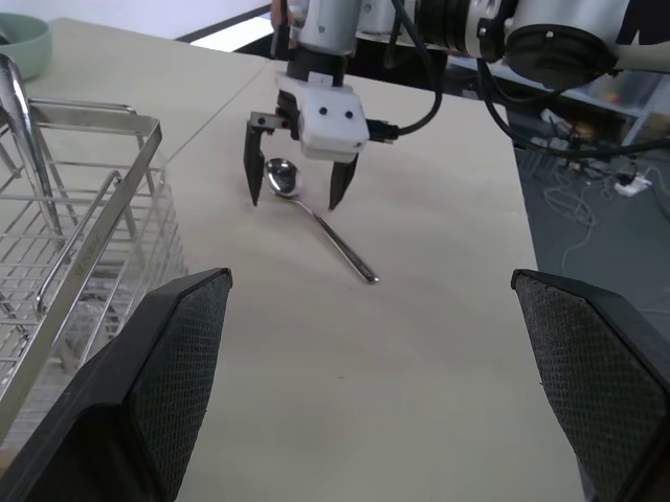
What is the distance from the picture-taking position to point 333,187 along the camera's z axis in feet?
1.28

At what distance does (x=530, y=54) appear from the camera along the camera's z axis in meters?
0.27

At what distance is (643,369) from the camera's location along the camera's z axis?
6.1cm

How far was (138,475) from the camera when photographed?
6.1 centimetres

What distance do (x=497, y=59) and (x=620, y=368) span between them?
30.7 cm

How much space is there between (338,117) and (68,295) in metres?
0.22

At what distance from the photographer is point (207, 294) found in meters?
0.09

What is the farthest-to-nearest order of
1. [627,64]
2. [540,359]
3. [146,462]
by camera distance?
1. [627,64]
2. [540,359]
3. [146,462]

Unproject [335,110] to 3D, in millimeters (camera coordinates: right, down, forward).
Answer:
(0, -107, 307)

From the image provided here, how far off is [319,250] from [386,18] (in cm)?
19.5

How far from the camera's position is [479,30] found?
297mm

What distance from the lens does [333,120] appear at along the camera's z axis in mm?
303

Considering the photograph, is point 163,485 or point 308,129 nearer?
point 163,485

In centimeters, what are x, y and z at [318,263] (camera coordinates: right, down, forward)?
(-1.4, 0.9, 35.7)

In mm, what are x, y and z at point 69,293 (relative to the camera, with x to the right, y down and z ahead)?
(-98, 15, 150)

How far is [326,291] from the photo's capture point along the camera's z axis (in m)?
0.34

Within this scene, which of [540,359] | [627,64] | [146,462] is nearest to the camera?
[146,462]

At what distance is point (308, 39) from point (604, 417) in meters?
0.32

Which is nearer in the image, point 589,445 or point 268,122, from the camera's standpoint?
point 589,445

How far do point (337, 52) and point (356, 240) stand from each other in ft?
0.52

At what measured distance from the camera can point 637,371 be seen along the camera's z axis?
0.06 metres

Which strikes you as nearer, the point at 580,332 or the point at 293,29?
the point at 580,332
